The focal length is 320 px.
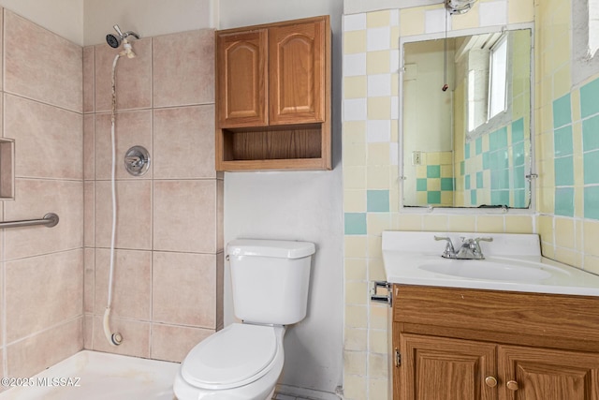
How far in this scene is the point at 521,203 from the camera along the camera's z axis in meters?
1.31

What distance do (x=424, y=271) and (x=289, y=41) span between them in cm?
113

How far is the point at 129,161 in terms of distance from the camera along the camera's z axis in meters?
1.76

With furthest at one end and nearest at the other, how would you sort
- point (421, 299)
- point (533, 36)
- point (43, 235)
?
point (43, 235), point (533, 36), point (421, 299)

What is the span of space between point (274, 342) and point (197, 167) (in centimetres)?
95

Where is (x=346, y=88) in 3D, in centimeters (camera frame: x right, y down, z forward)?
(21, -50, 144)

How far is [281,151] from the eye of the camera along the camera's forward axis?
65.6 inches

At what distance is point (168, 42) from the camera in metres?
1.71

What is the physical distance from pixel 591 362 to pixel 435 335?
377 mm

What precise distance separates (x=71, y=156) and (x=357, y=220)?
5.25ft

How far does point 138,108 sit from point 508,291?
187 cm

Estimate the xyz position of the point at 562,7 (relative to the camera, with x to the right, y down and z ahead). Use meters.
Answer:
(0.92, -0.67, 1.11)

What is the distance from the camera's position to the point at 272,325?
1.51 m

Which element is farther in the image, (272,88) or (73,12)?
(73,12)

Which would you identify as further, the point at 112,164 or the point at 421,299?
the point at 112,164

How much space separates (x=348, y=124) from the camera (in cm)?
144

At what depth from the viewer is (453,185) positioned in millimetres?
1373

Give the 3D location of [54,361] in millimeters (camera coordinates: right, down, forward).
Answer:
(-1291, 849, 1677)

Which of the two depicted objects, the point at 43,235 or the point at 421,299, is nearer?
the point at 421,299

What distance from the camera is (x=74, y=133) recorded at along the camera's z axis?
5.87 feet

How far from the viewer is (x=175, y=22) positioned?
67.4 inches

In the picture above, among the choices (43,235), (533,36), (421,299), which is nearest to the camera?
(421,299)

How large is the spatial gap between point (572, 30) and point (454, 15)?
0.44 m
